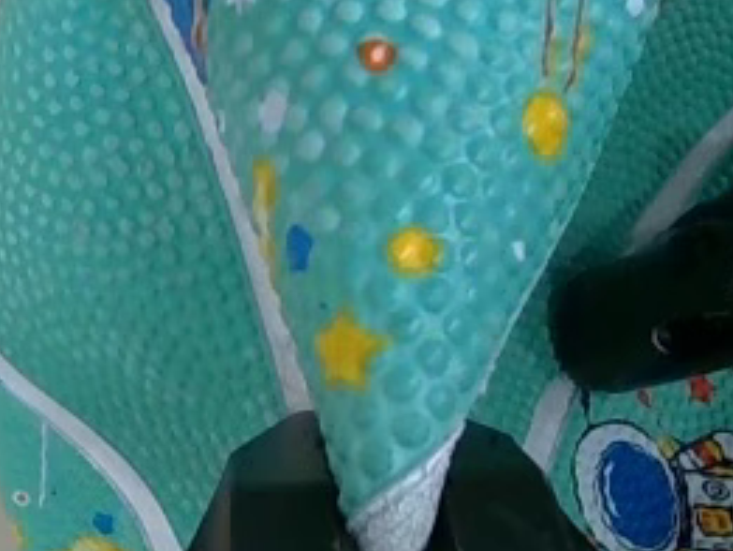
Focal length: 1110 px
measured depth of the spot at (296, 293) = 7.2 centimeters.
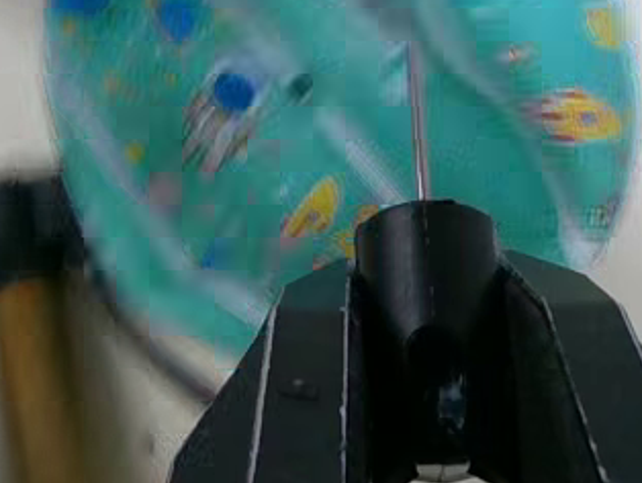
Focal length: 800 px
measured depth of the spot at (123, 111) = 23.8 centimeters.
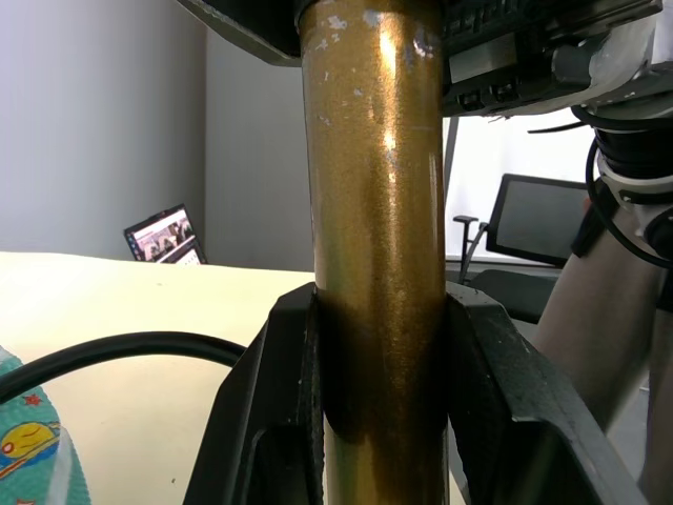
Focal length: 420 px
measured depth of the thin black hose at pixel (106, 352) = 13.1 centimeters.
